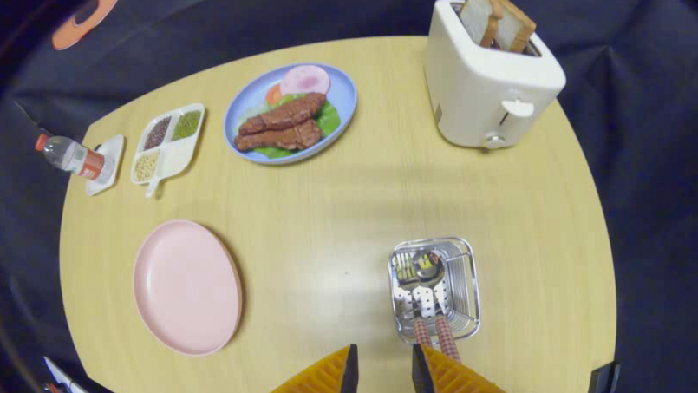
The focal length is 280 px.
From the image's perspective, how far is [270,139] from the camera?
0.372 meters

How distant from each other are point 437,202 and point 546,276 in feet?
0.634

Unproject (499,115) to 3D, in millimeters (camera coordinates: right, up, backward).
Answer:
(163, 110, -269)

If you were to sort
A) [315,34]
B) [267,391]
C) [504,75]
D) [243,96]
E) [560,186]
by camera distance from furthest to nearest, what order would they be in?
[315,34] > [243,96] > [560,186] > [267,391] > [504,75]

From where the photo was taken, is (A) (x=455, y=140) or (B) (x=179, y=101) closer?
(A) (x=455, y=140)

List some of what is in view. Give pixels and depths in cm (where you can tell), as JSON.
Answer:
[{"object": "white toaster", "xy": [491, 81], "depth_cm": 22.5}, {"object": "round wooden table", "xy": [345, 199], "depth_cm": 36.5}, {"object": "pink plate", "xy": [186, 288], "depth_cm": 33.8}, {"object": "wire cutlery holder", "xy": [442, 291]}, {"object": "little bottle", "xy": [69, 155]}]

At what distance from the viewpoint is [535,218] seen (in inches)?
12.65

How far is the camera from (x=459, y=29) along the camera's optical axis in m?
0.236

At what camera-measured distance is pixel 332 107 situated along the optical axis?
15.85 inches

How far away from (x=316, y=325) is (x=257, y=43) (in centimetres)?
68.5

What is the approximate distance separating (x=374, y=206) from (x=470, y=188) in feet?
0.434

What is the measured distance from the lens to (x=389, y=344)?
0.292 m

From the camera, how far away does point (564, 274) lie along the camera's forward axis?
286 mm

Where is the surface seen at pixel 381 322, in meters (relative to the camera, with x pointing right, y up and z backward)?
(0.035, -0.173, -0.304)

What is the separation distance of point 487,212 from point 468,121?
0.455 ft

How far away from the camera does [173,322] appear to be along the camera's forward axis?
0.320m

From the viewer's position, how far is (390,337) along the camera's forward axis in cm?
29.5

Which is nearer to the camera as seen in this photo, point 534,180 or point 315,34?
point 534,180
